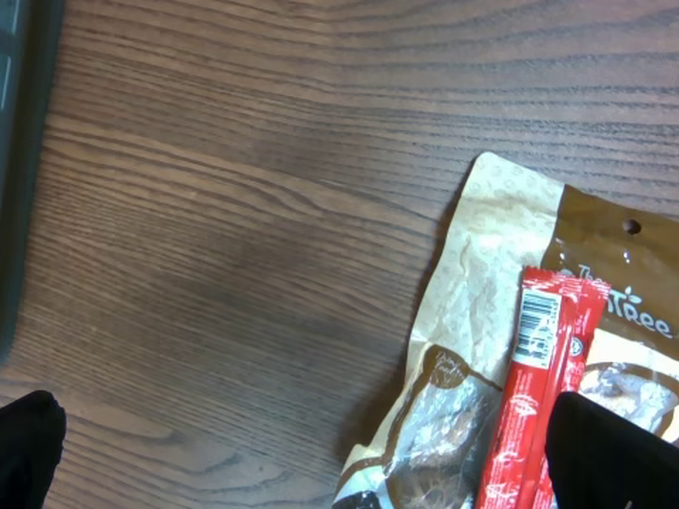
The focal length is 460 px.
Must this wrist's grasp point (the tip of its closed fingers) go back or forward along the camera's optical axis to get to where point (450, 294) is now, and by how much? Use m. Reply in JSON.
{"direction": "forward", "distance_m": 0.136}

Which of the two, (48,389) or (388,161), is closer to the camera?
(388,161)

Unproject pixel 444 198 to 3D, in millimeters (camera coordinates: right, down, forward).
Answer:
(54, -29, 243)

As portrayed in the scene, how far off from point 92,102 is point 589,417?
279 millimetres

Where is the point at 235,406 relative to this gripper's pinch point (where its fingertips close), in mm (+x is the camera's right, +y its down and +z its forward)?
(-51, 54, 166)

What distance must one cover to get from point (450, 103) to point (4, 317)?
0.918ft

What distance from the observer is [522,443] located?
0.691 ft

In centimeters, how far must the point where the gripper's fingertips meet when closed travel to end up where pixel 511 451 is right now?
15.4

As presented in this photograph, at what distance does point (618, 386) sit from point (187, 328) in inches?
8.74

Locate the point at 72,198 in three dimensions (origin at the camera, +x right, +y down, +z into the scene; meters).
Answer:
(-0.159, -0.033, 0.259)

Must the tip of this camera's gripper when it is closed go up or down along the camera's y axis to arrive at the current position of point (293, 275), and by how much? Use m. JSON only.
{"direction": "up", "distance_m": 0.023}

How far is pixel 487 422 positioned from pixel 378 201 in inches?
4.79

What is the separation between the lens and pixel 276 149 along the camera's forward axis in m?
0.25

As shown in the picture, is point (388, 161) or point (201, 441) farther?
point (201, 441)

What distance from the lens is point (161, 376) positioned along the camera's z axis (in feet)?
0.86

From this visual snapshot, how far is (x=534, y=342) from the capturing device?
21.0 centimetres

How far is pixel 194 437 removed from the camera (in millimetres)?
265

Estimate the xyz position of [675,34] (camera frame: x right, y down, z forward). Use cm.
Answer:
(15.7, -10.3, 22.9)

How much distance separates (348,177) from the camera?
246 mm

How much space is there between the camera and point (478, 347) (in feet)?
0.74

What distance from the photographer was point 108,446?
0.27 m

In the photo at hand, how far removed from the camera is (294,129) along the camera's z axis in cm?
24.6

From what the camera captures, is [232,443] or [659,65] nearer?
[659,65]

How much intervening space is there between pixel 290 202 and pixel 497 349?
0.13m

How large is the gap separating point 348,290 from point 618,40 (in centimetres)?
17.8
